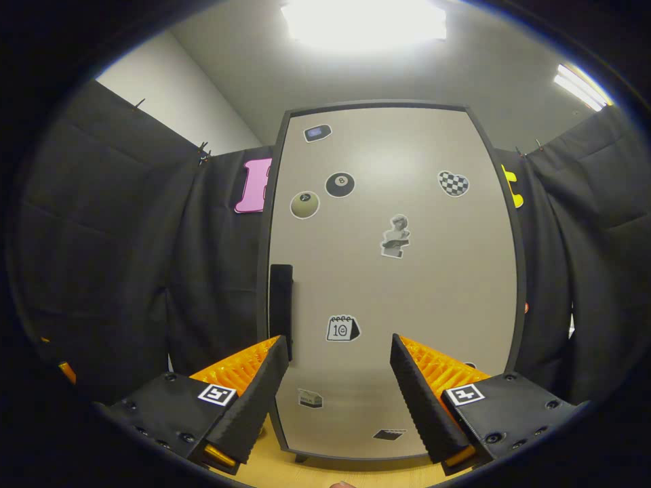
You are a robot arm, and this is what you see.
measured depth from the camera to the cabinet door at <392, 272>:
0.255m.
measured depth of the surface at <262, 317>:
0.253m.
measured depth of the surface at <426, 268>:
0.246m.
